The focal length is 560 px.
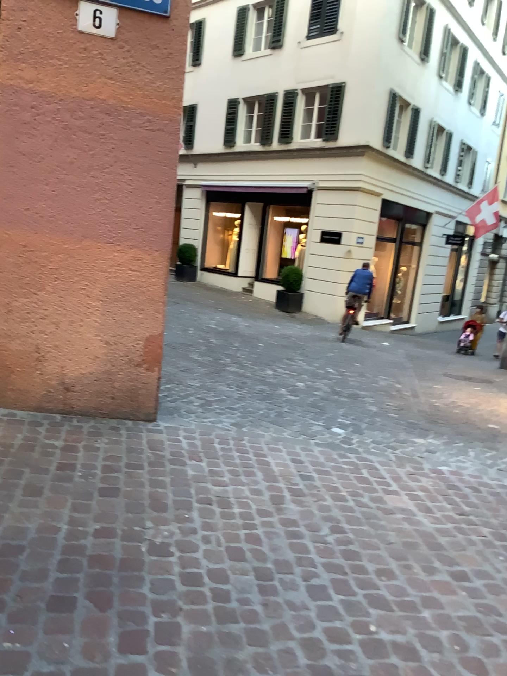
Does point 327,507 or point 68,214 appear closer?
point 327,507

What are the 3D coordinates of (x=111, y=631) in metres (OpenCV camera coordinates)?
(-0.43, 0.91, 1.70)

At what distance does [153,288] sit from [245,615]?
201cm

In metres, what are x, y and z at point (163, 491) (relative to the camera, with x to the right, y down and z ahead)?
(-0.41, 0.75, 2.61)

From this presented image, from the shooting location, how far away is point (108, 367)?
3404 mm

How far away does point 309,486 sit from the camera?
9.73ft

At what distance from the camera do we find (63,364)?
3.32m

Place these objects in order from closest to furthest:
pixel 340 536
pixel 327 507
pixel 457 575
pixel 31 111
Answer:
pixel 457 575
pixel 340 536
pixel 327 507
pixel 31 111

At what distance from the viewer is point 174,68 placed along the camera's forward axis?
315 centimetres

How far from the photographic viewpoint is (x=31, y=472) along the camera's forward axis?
2.57 metres

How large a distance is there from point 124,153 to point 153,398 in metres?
1.50

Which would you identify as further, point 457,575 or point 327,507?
point 327,507

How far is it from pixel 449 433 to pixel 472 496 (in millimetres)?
1295

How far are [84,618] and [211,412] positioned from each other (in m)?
2.25

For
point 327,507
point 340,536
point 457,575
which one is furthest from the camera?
point 327,507

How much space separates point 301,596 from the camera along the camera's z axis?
2.02 metres

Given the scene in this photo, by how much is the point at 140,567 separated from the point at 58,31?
269cm

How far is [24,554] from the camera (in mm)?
1979

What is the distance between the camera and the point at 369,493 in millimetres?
2986

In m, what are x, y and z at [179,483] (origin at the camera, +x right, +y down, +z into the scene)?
(-0.35, 0.74, 2.73)

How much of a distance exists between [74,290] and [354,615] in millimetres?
2264

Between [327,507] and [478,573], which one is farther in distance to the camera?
[327,507]

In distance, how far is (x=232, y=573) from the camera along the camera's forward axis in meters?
2.09
